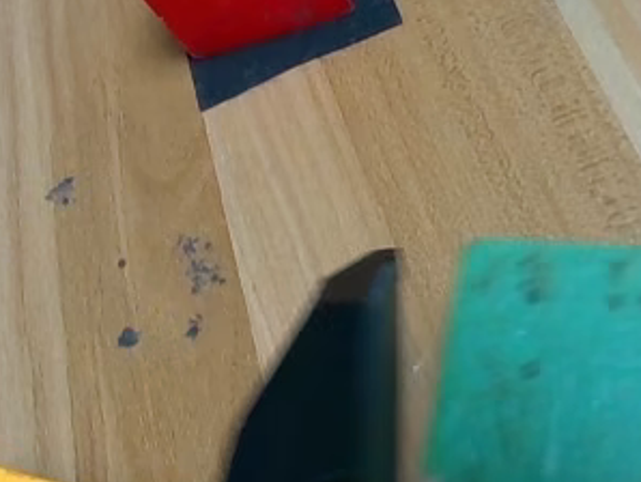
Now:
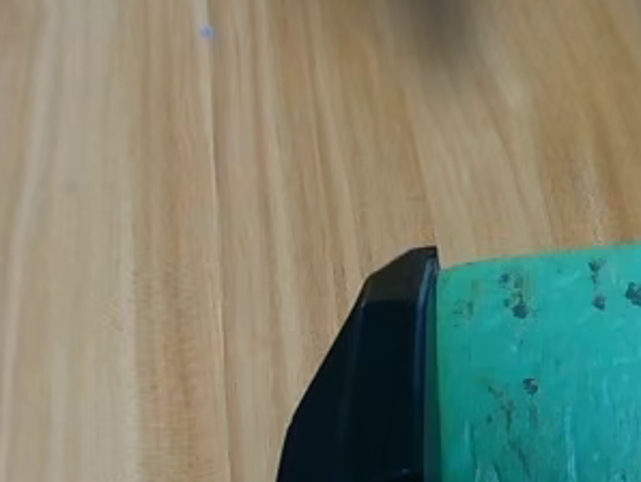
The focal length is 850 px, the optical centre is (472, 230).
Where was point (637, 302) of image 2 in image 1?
moved
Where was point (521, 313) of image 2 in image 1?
moved
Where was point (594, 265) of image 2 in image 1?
moved
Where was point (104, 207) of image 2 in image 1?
out of view
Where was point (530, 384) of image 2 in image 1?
moved
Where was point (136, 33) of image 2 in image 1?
out of view
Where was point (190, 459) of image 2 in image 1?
out of view
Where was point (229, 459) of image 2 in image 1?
out of view
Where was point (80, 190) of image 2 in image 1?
out of view
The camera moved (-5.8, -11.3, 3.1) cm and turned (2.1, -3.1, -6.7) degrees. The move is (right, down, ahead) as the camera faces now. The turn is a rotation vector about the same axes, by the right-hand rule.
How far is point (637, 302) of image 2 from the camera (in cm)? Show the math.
In image 1: it moved, so can't triangulate
Depth ≈ 10.9 cm
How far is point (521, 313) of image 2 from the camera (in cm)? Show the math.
In image 1: it moved, so can't triangulate
Depth ≈ 11.0 cm
